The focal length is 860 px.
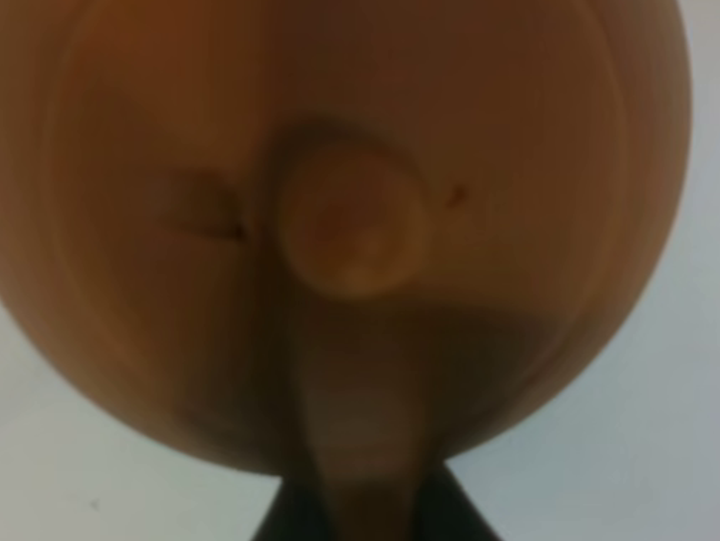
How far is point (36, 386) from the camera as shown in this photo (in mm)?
223

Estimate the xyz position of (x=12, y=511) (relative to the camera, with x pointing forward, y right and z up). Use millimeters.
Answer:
(241, -99, -69)

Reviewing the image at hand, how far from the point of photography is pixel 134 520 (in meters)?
0.300

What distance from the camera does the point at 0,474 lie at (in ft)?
0.752

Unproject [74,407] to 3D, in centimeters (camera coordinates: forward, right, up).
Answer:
(24.1, -8.1, -3.9)

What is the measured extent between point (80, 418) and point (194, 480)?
3.40 inches

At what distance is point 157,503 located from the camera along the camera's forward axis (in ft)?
1.007

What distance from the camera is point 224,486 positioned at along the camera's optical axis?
34.4 cm

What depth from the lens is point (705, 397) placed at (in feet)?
1.158

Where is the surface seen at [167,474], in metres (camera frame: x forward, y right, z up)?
(0.303, -0.069, -0.073)

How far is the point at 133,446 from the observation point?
276 mm

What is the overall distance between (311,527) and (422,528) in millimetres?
13

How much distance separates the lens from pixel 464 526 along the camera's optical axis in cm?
9.6

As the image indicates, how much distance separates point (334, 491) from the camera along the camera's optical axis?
0.353ft
